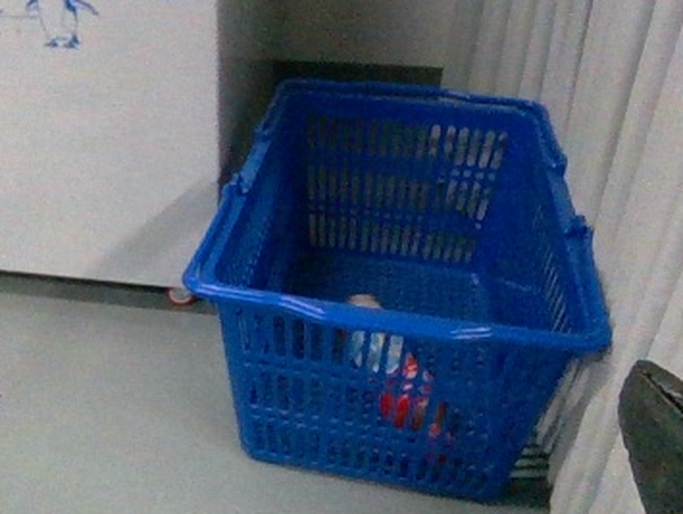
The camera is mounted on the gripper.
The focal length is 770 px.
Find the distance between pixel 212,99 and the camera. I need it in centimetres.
Roughly 78 centimetres from the viewpoint.
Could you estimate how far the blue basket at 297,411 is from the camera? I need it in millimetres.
The camera is 735 millimetres from the blue basket at 297,411.
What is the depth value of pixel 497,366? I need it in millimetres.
Maybe 662 millimetres.
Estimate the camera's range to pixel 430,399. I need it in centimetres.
Around 71 centimetres.
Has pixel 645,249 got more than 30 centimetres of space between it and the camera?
Yes
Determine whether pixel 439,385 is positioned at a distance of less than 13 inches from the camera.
No
